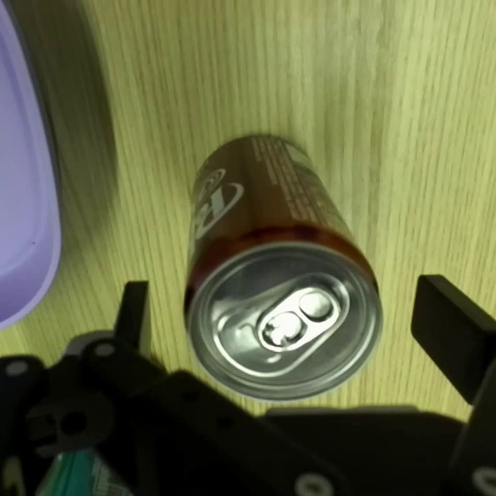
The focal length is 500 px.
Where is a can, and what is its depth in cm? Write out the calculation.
Position in the image: (283, 311)
Endpoints: (189, 268), (370, 268)
Span in pixels = 370 - 189 = 181 px
Real span ~ 5.1 cm
Depth = focal length * real span / span in pixels = 500 * 5.1 / 181 = 14.1 cm
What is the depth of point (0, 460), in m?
0.081
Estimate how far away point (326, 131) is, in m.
0.219
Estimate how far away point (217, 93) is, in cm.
21.4
